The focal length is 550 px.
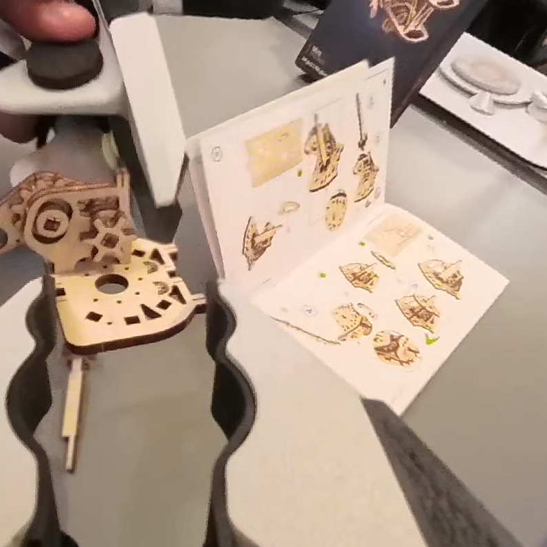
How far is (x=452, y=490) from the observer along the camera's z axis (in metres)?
0.08

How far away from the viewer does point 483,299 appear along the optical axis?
36.1 cm

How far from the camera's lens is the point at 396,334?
12.37 inches

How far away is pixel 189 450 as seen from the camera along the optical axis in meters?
0.22

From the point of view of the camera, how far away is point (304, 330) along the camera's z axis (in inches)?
11.55
